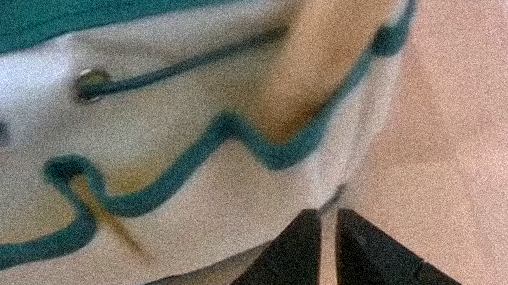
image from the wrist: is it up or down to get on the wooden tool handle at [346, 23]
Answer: Up.
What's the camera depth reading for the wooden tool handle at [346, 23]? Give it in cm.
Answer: 8.3 cm.
